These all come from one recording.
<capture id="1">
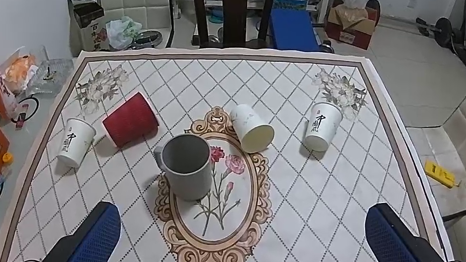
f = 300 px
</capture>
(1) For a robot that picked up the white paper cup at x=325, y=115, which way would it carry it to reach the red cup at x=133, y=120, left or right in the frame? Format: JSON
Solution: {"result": "left"}
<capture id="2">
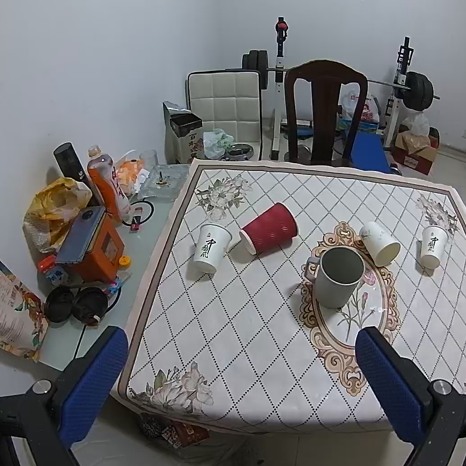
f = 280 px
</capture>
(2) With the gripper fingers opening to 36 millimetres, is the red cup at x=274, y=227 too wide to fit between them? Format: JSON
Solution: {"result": true}
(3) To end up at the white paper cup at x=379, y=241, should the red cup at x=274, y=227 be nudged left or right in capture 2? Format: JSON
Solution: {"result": "right"}
